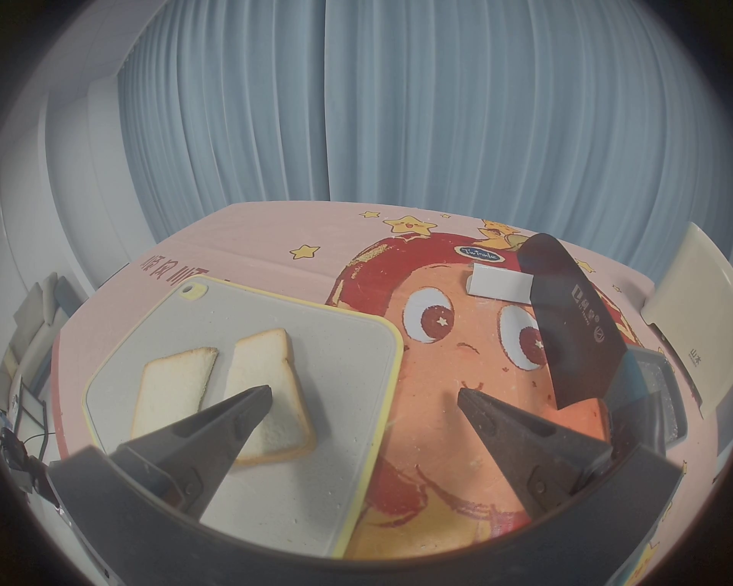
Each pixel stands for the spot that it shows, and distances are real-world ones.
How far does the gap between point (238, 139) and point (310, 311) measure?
4.411 ft

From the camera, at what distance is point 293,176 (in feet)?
2.936

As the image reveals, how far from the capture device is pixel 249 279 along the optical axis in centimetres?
19.2

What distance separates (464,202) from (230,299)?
2.885ft

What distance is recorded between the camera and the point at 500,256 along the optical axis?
0.746 feet

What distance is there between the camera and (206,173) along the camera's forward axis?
1038 mm

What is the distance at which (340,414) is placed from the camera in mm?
93

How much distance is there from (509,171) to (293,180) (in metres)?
0.993

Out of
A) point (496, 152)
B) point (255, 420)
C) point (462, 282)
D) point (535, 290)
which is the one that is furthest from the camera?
point (496, 152)

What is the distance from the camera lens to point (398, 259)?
21.5 cm

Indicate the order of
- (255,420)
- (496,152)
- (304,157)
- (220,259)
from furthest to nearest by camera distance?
(304,157)
(496,152)
(220,259)
(255,420)

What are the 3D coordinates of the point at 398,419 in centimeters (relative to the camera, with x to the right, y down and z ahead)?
(1.7, 6.7, 9.4)

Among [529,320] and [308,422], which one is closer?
[308,422]

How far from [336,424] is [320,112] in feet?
3.416

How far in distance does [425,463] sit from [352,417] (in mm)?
44

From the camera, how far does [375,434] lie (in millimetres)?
87

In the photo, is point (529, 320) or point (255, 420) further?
point (529, 320)

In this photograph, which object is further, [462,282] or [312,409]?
[462,282]

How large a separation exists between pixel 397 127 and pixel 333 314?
0.852 meters

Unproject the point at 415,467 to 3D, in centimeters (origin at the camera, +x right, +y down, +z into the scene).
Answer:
(2.4, 8.4, 7.5)

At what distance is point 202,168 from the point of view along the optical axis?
1.014m

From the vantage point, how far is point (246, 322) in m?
0.143

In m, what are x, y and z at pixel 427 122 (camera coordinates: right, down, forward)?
(0.231, -0.649, 0.591)
